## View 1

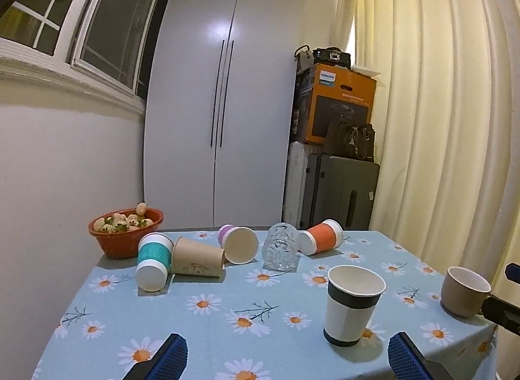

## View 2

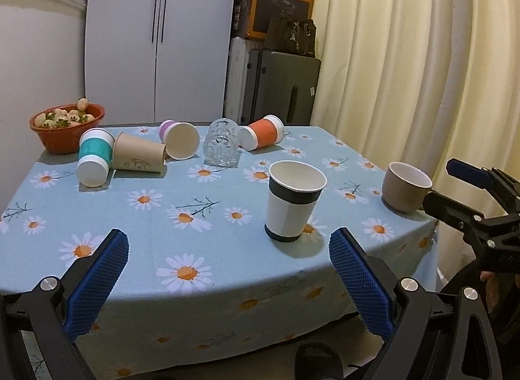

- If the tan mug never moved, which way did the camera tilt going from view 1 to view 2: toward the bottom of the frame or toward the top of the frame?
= toward the bottom of the frame
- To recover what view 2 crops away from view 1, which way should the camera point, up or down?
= up
